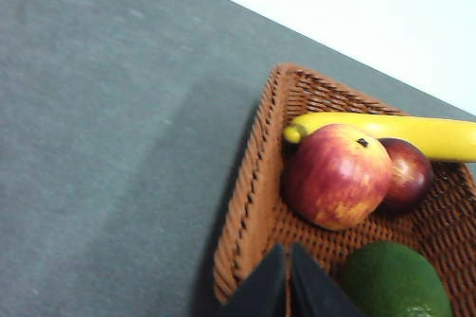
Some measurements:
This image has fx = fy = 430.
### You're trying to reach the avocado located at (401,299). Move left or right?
right

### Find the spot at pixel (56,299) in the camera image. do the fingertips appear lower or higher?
higher

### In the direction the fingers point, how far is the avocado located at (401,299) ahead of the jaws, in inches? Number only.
3.0

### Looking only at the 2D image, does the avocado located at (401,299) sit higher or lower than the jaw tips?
lower

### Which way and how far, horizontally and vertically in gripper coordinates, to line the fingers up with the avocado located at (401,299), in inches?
right: 2.2 / down: 3.0

